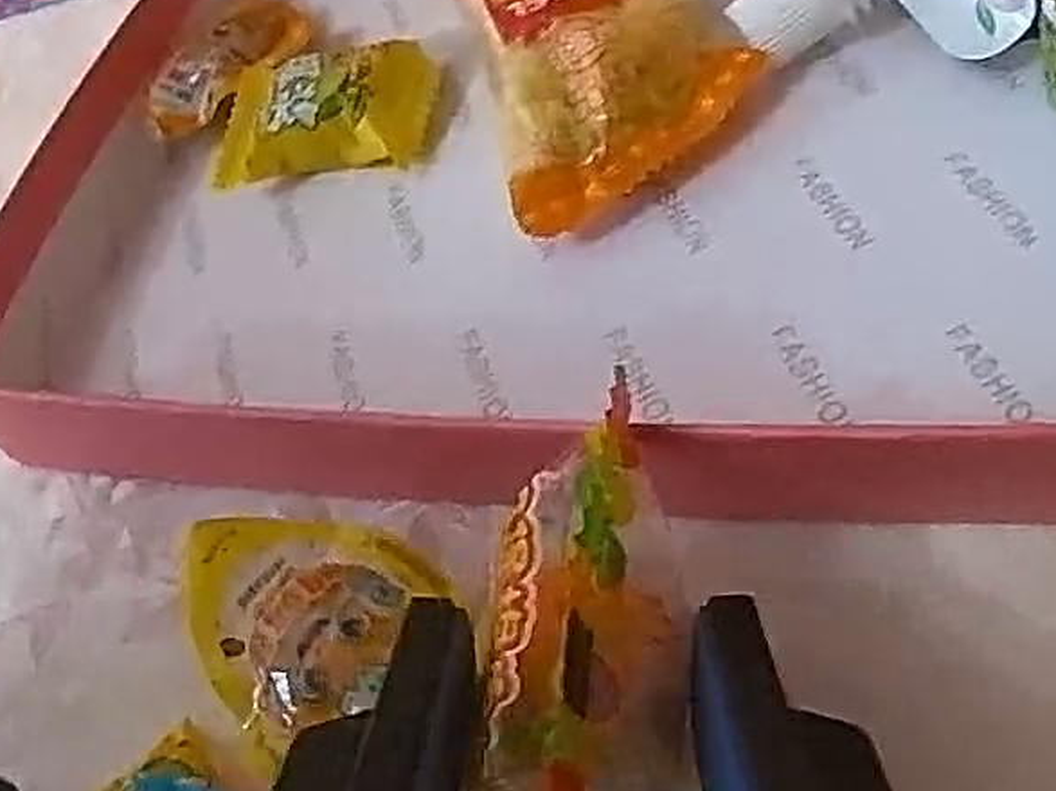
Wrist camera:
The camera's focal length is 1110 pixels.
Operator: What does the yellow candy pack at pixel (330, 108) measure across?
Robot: ~2.4 centimetres.
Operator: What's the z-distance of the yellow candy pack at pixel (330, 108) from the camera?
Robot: ~20.8 centimetres.
